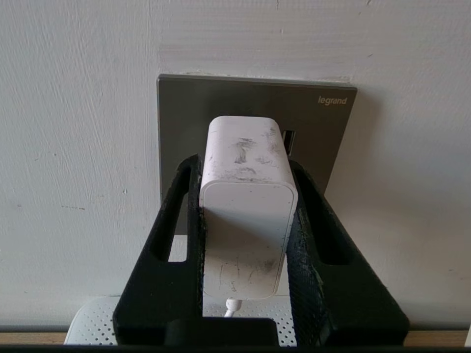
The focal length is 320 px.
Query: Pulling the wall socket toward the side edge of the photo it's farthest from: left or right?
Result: Left.
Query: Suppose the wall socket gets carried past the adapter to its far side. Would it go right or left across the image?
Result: Left.
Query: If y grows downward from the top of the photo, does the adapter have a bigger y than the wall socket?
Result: Yes.
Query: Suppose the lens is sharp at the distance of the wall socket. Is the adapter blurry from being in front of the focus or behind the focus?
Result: In front of the focus.
